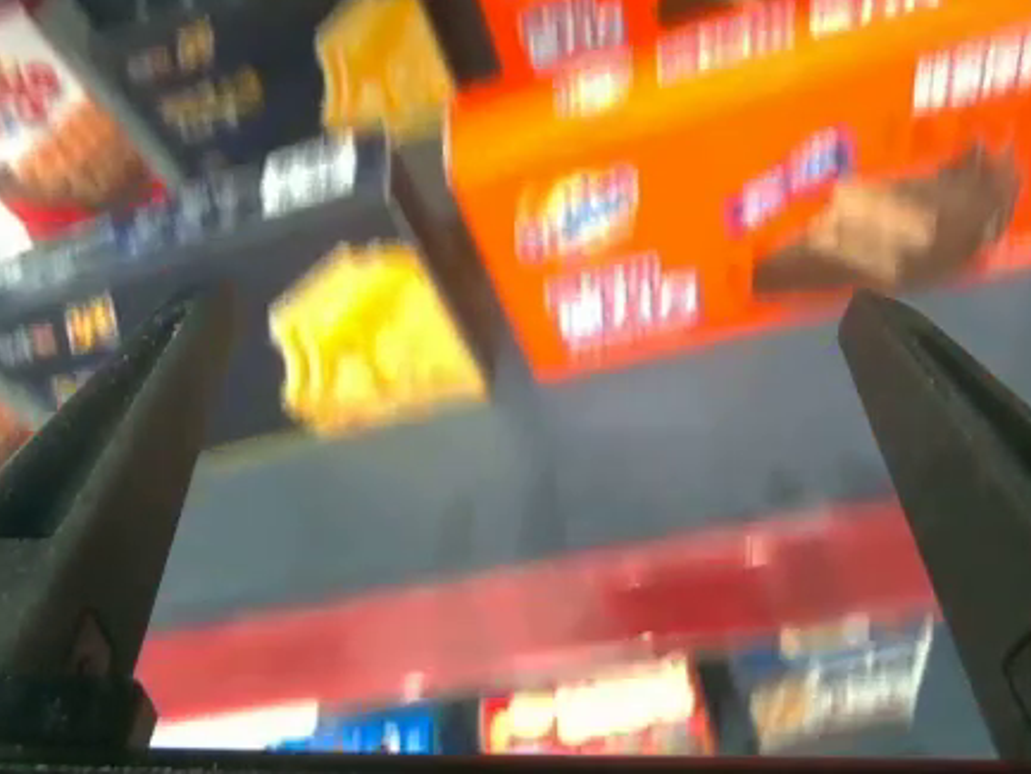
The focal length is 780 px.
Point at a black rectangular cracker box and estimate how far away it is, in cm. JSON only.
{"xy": [277, 63], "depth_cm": 39.2}
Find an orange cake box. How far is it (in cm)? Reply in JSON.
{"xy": [817, 153], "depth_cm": 22.3}
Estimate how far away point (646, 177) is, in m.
0.228
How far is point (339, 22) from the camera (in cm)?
37.8
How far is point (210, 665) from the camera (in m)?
0.288
